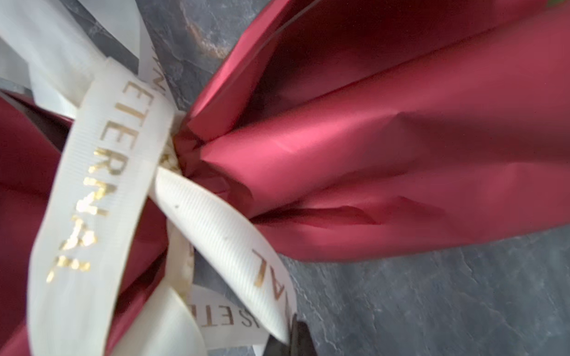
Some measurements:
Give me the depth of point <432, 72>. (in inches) about 4.0 inches
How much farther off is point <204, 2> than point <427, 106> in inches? about 3.3 inches
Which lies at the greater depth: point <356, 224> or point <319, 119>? point <356, 224>
